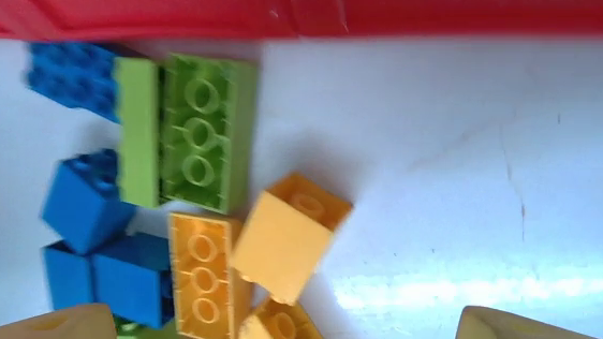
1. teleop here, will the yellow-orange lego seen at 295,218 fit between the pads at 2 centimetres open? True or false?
false
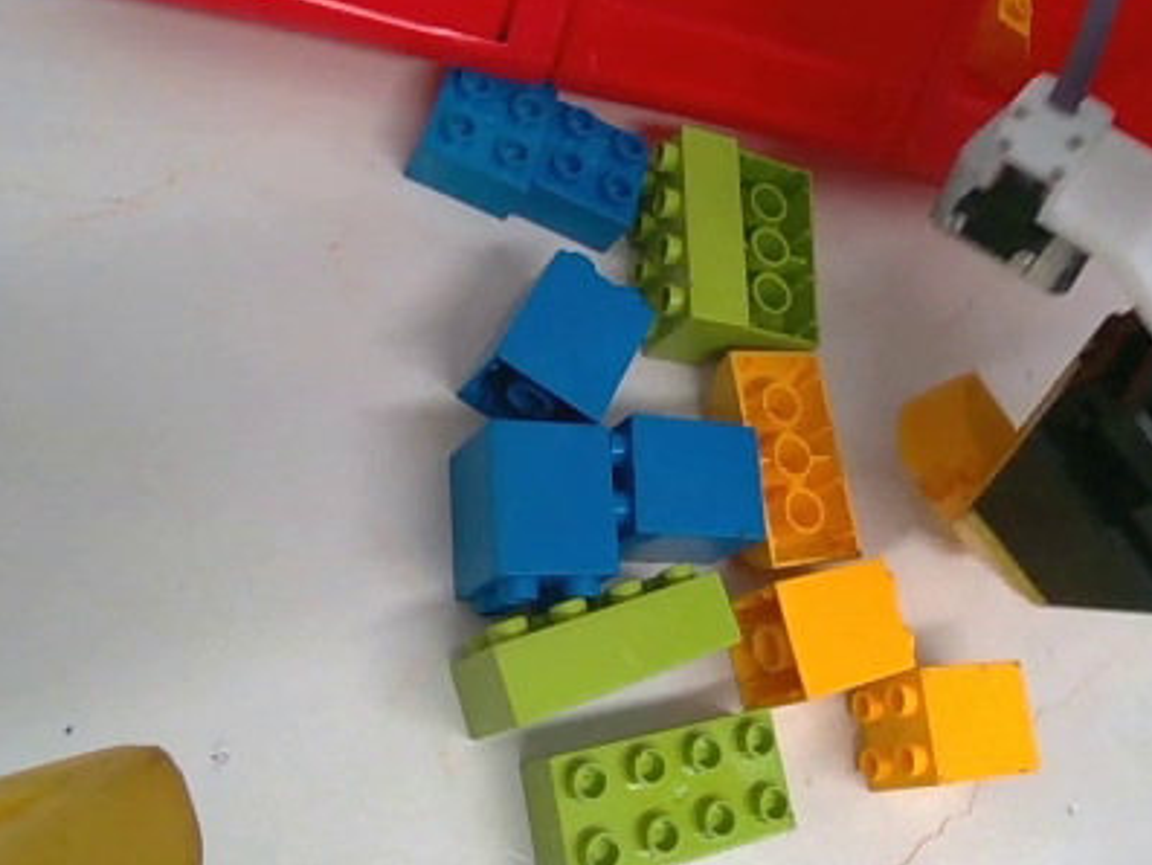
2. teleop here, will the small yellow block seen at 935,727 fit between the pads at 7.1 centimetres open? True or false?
true
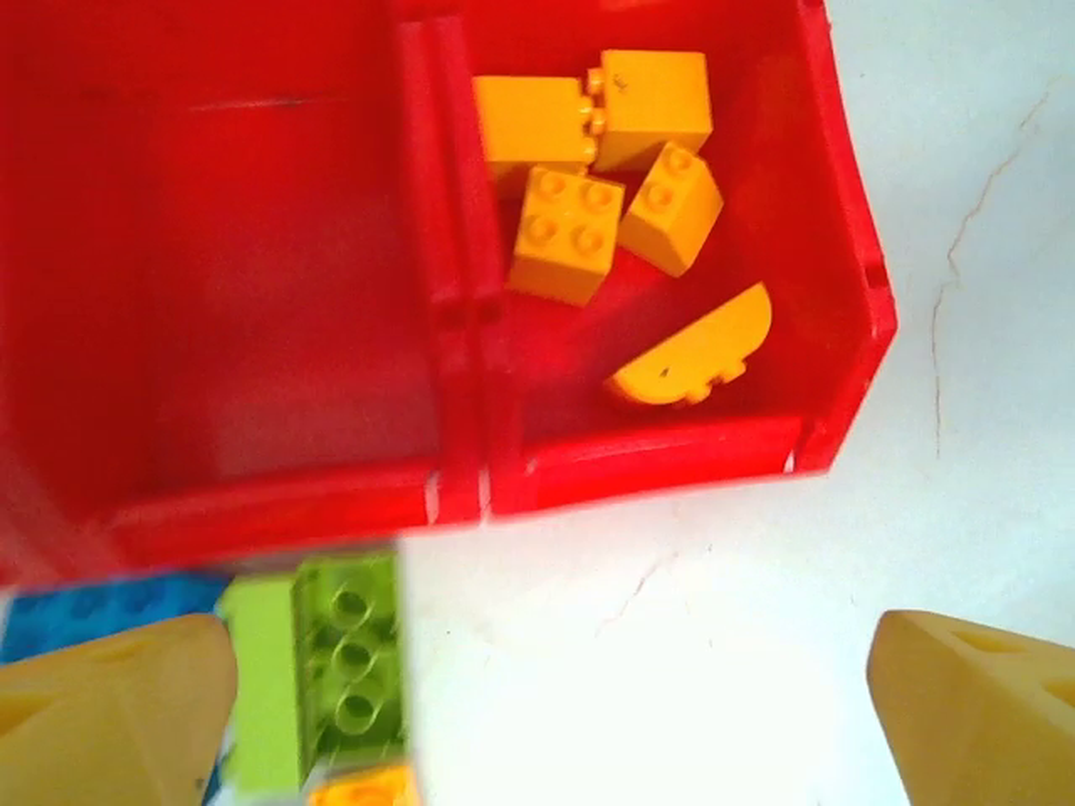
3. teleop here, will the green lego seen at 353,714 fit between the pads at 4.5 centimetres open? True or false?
true
